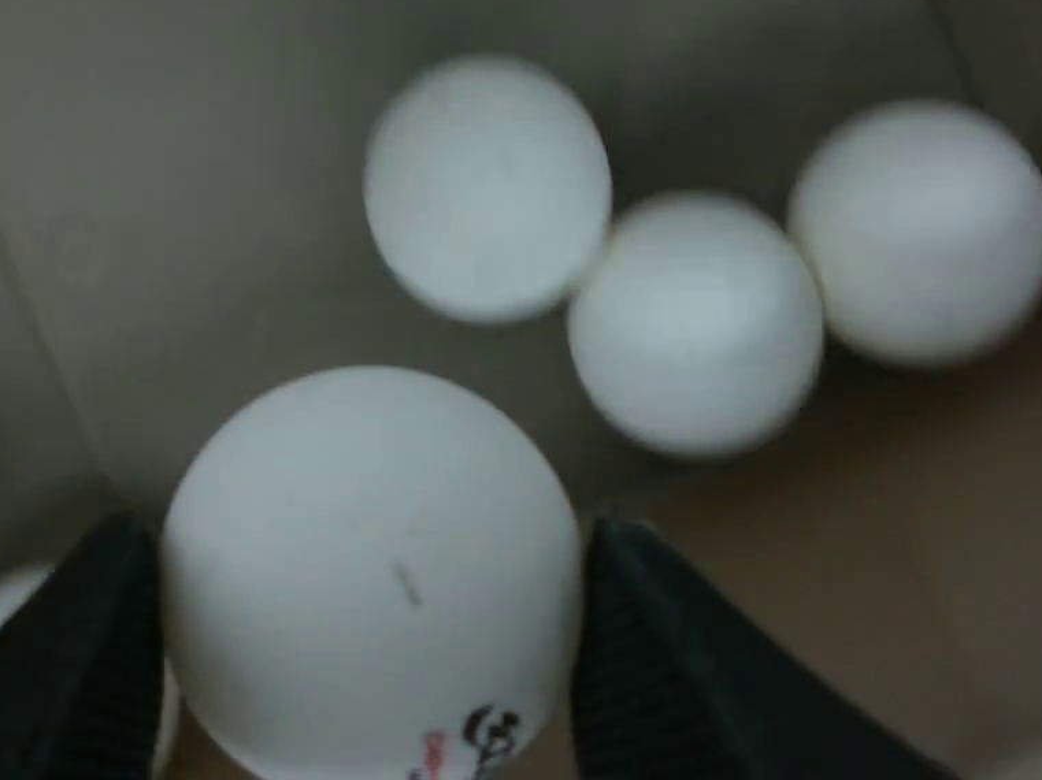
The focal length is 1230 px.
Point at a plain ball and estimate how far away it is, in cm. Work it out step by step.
Position in the image: (920, 203)
Edges: (878, 109), (977, 356)
Apparent size = √((977 − 878)² + (356 − 109)²) = 266 px
Actual size ≈ 4.3 cm
Distance = focal length × actual size / apparent size = 1230 × 4.3 / 266 = 19.9 cm
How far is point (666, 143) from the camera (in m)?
0.227
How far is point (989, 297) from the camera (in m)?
0.196
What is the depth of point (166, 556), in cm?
10.8
